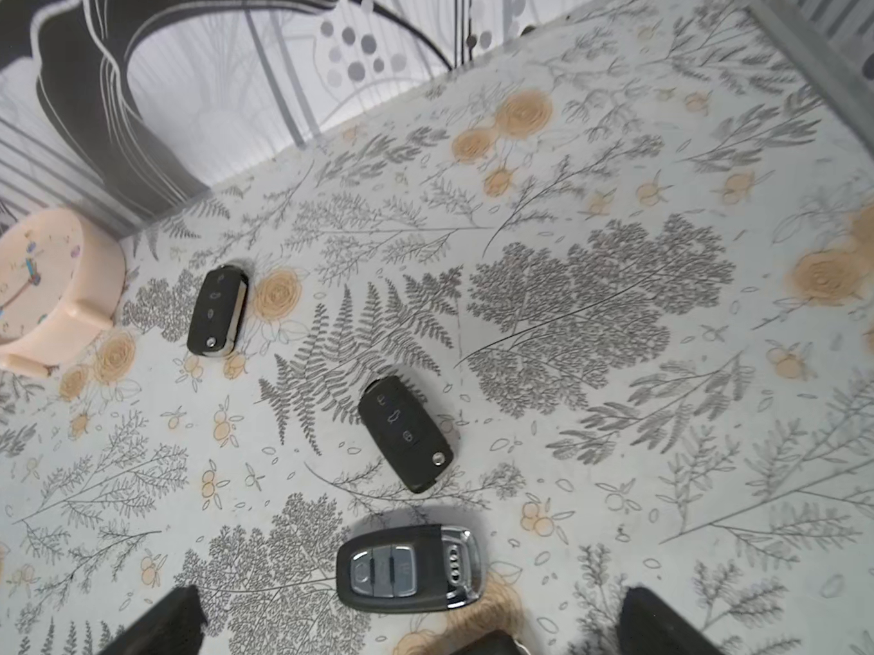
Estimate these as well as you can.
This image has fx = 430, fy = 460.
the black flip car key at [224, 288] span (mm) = 67
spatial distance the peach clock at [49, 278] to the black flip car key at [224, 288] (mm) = 169
